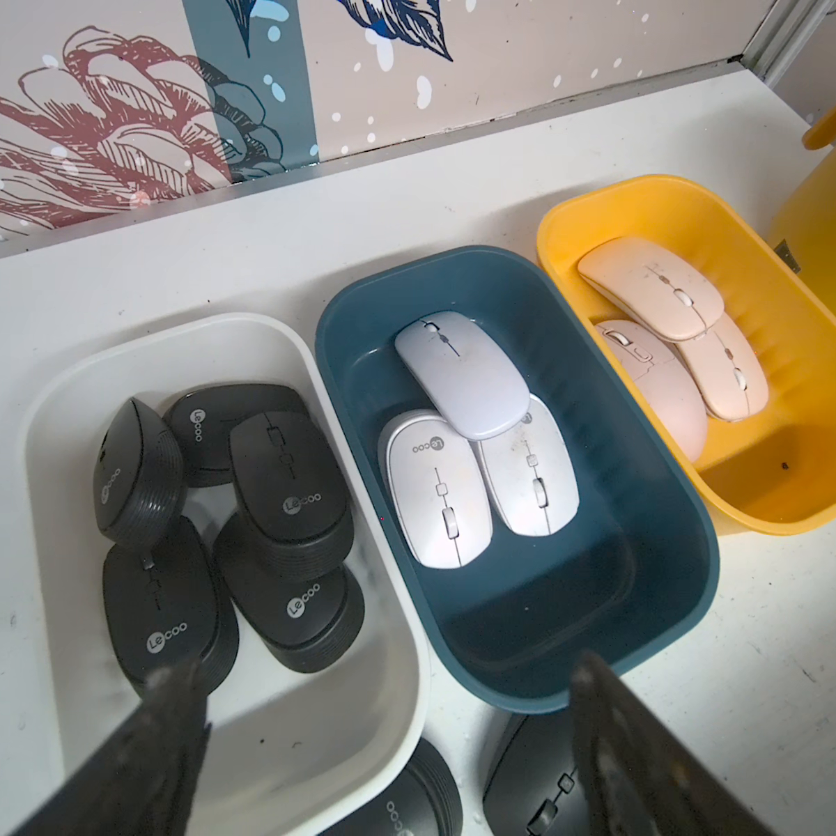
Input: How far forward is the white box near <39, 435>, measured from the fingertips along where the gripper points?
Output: 161 millimeters
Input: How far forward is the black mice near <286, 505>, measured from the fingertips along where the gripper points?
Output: 135 millimeters
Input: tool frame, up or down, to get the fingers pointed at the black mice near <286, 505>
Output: down
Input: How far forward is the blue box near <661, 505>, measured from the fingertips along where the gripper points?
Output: 159 millimeters
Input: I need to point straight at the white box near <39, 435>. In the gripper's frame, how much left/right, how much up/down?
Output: left by 190 millimeters, then down by 41 millimeters
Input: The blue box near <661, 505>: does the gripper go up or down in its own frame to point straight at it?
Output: down
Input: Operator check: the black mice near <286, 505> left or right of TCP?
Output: left
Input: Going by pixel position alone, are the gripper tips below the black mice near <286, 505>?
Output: yes
